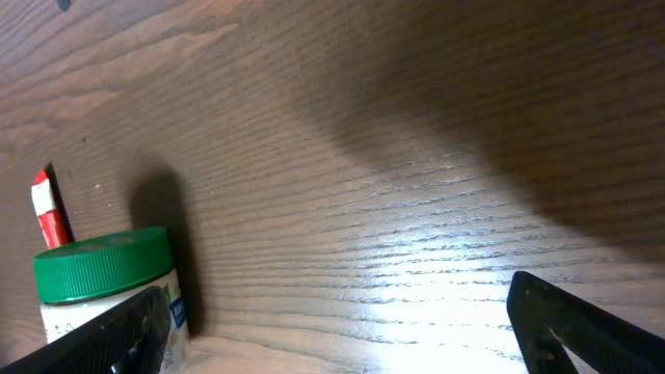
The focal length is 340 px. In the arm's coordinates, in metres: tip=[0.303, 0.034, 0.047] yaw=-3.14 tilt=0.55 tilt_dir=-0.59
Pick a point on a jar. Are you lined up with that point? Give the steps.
Jar: pixel (100, 269)
Going straight down, the gripper lands at: (392, 248)
Offset right in the image ≈ -0.135 m
Offset up in the image ≈ -0.019 m
Image right, in the arm's axes = (cos(yaw), sin(yaw)) = (cos(-3.14), sin(-3.14)) = (-1.000, -0.002)
Image up, in the arm's axes = (-sin(yaw), cos(yaw)) = (0.002, -1.000)
Move = offset right · image right + offset up · image up = -0.135 · (-1.000, -0.002) + (-0.019) · (0.002, -1.000) = (0.135, 0.019) m
New position = tip + move = (0.303, 0.034) + (0.135, 0.019) = (0.438, 0.053) m
Length of the move = √(0.135² + 0.019²) = 0.136 m
Lined up (within 0.02 m)? 0.136 ≥ 0.02, so no
